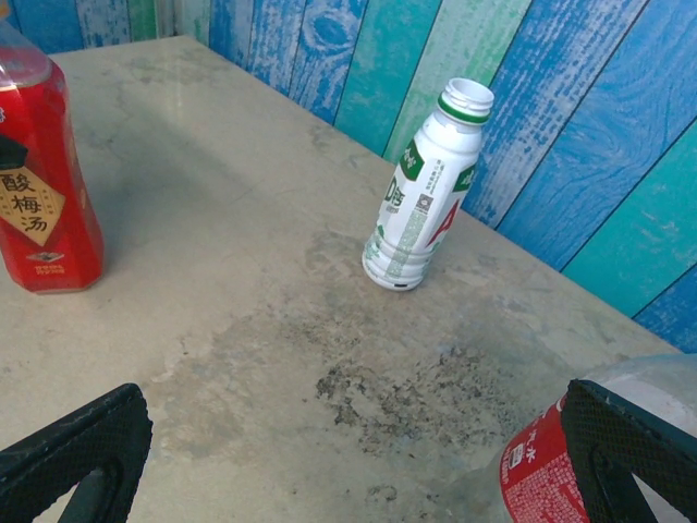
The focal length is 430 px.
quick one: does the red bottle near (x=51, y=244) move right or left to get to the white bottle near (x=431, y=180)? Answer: right
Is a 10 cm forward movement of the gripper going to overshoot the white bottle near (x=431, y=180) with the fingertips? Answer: no
